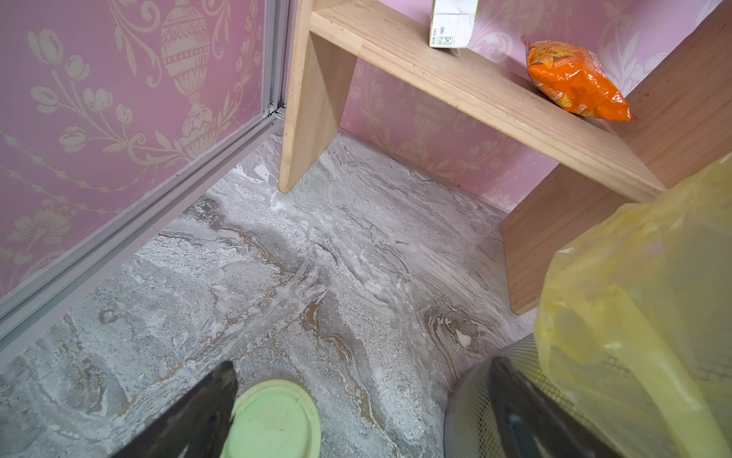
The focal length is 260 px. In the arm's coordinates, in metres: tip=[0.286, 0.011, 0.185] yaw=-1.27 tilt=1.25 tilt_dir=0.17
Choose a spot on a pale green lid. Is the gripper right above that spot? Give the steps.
Pale green lid: pixel (275, 428)
Where the gripper would land: (293, 433)
Error right in the picture ≈ -0.015 m
Error up in the picture ≈ 0.003 m
Picture right, in the arm's axes = (cos(yaw), sin(yaw)) = (cos(-1.27), sin(-1.27)) = (0.296, -0.955)
Picture up, in the arm's axes = (-sin(yaw), cos(yaw)) = (0.955, 0.296)
Move = error right × picture right + error up × picture up = -0.015 × (0.296, -0.955) + 0.003 × (0.955, 0.296) = (-0.002, 0.015) m
Goal = tip + move = (0.286, 0.011) + (-0.002, 0.015) = (0.284, 0.026) m
Distance to move = √((-0.002)² + 0.015²) = 0.015 m
Lined up (within 0.02 m)? 0.015 < 0.02, so yes
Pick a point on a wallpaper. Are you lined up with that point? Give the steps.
Wallpaper: pixel (130, 80)
Where the gripper would land: (293, 433)
Error right in the picture ≈ -0.236 m
Error up in the picture ≈ 0.271 m
Picture right, in the arm's axes = (cos(yaw), sin(yaw)) = (cos(-1.27), sin(-1.27)) = (0.296, -0.955)
Picture up, in the arm's axes = (-sin(yaw), cos(yaw)) = (0.955, 0.296)
Move = error right × picture right + error up × picture up = -0.236 × (0.296, -0.955) + 0.271 × (0.955, 0.296) = (0.189, 0.306) m
Goal = tip + move = (0.286, 0.011) + (0.189, 0.306) = (0.475, 0.317) m
Distance to move = √(0.189² + 0.306²) = 0.360 m
Lined up (within 0.02 m)? 0.360 ≥ 0.02, so no
